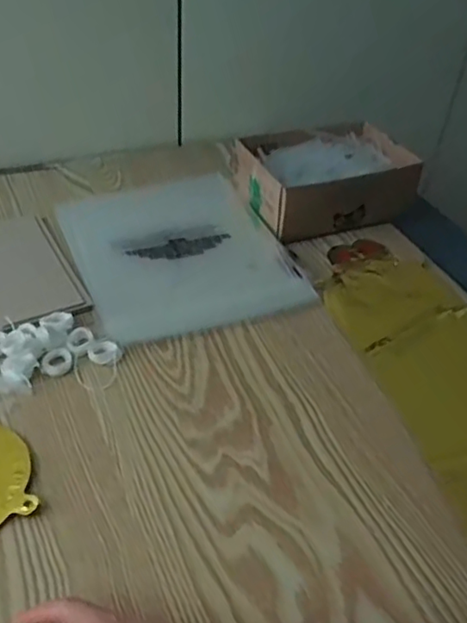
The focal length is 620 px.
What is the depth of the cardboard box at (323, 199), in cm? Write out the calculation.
Edge pixels: (245, 194), (423, 171)
Physical span ≈ 21.3 cm
Apparent span = √((423 - 245)² + (194 - 171)²) = 179 px
Depth = focal length · physical span / apparent span = 620 · 21.3 / 179 = 73.8 cm
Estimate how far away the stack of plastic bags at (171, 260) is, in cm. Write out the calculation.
Edge pixels: (56, 209), (317, 299)
Physical span ≈ 29.7 cm
Apparent span = √((317 - 56)² + (299 - 209)²) = 276 px
Depth = focal length · physical span / apparent span = 620 · 29.7 / 276 = 66.7 cm
